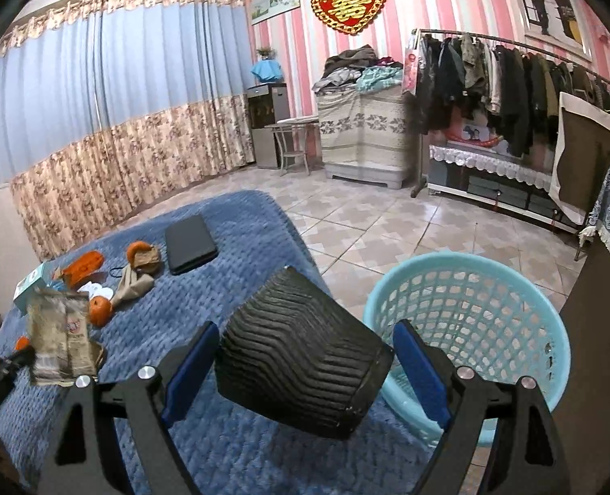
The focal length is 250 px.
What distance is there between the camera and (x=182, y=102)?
2116 mm

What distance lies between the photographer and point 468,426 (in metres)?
0.042

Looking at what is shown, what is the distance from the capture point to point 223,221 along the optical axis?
440mm

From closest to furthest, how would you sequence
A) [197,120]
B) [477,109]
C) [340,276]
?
1. [340,276]
2. [477,109]
3. [197,120]

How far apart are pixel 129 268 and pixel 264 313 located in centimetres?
32.2

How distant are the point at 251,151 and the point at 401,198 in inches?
81.13

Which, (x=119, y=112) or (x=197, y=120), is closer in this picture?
(x=119, y=112)

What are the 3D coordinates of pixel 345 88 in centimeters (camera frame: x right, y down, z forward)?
(32.0, -128.2, 169.0)

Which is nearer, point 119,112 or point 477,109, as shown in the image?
point 477,109

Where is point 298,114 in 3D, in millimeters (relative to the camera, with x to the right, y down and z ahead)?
(-71, -1564, 2635)

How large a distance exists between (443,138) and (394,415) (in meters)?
2.226

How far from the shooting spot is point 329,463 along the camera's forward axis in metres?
0.124

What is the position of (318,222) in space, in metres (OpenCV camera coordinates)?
(0.085, -0.155, 1.537)

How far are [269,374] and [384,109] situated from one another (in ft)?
6.517

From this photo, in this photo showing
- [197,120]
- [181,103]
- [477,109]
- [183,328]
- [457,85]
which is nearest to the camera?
[183,328]

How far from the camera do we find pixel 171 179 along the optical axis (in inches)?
93.67

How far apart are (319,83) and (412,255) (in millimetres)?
1597

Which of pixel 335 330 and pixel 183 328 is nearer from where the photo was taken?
pixel 335 330

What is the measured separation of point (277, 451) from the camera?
0.135 metres

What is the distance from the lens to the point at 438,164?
1.678 metres

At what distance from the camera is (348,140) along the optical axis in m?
1.932

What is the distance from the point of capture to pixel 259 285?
0.971ft

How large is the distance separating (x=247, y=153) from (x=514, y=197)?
2927 millimetres
